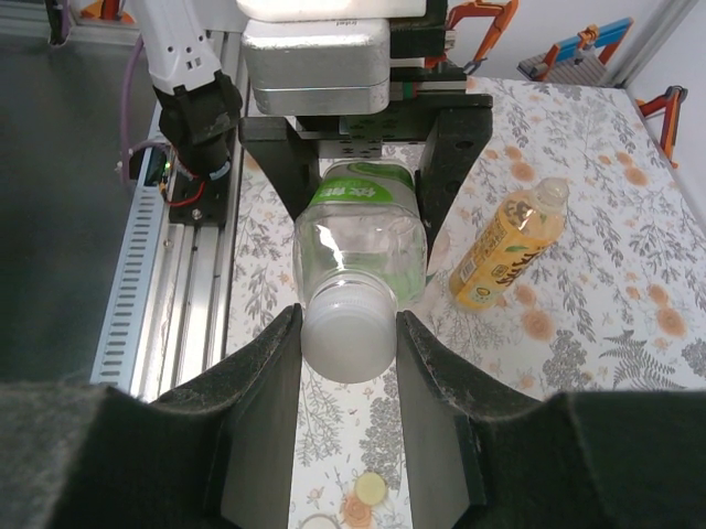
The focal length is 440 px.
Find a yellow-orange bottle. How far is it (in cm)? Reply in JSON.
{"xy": [510, 245], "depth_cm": 41.3}
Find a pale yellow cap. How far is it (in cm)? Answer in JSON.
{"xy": [370, 487], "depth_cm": 42.8}
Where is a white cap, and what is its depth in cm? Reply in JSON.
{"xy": [349, 336], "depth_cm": 13.9}
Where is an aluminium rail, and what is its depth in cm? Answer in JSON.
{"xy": [166, 287], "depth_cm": 50.6}
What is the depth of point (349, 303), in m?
0.138
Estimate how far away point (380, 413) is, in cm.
46.6
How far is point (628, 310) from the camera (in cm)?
57.7
